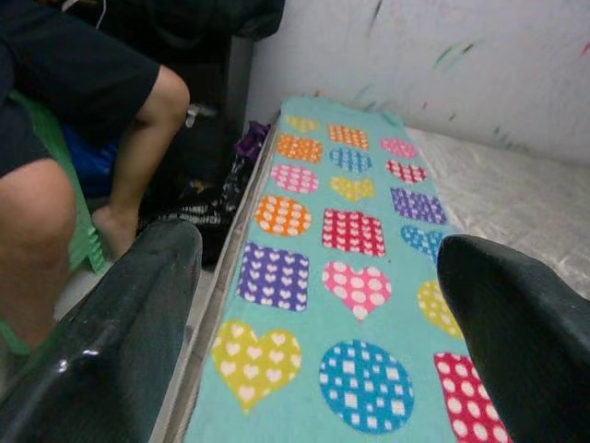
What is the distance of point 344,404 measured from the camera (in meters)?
0.473

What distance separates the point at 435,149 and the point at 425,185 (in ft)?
0.989

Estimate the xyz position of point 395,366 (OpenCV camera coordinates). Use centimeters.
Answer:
(13.2, 20.7, 53.5)

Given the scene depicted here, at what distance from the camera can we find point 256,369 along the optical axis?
1.594 feet

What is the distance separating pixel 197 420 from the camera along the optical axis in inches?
16.56

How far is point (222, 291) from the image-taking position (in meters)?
0.587

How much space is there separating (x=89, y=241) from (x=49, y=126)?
31.5 centimetres

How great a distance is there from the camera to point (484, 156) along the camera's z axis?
133.0 cm

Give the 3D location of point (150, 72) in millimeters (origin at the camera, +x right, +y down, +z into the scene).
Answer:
(-338, -333, 831)

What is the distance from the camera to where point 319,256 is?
0.695m

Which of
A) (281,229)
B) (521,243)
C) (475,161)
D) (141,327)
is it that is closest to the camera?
(141,327)

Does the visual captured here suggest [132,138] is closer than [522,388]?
No

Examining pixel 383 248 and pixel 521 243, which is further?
pixel 521 243

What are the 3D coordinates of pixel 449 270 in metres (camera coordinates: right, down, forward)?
(0.038, 0.013, 0.097)

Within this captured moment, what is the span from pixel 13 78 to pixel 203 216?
0.566 metres

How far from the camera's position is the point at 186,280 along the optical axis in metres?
0.089

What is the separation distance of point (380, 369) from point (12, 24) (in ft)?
2.834

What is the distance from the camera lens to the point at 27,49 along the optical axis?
27.49 inches

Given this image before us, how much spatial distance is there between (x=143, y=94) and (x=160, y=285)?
0.885 meters

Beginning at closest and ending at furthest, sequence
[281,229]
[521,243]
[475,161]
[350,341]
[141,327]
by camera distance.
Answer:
[141,327], [350,341], [281,229], [521,243], [475,161]

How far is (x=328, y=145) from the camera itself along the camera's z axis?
1088 millimetres

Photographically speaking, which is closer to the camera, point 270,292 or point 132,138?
point 270,292

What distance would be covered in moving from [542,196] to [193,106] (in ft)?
3.580
